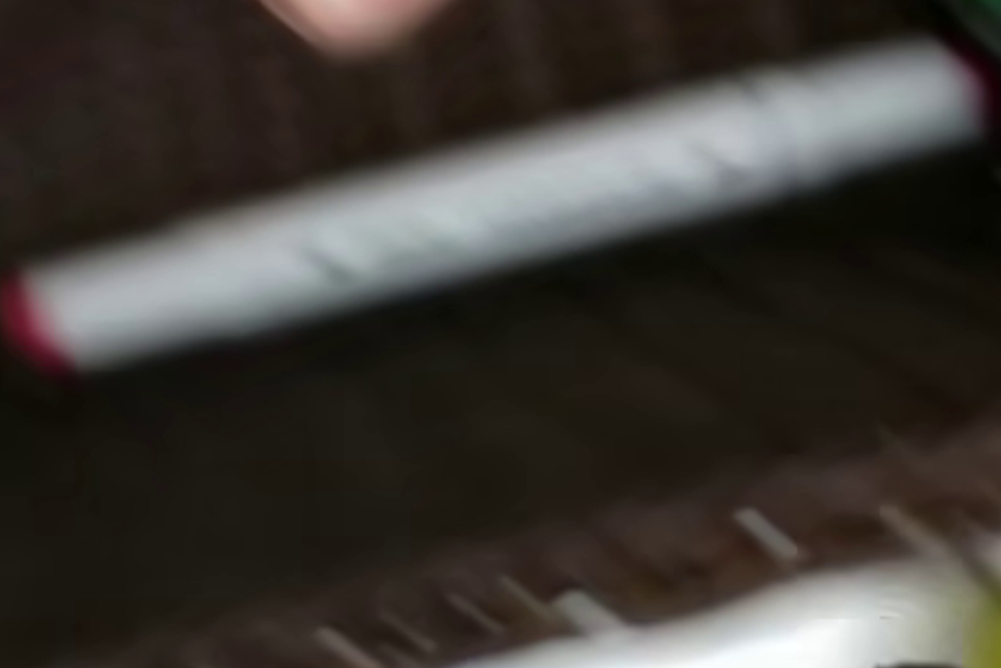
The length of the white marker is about 6.4 inches.
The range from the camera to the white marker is 9.8 inches.
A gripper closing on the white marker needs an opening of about 0.9 inches.
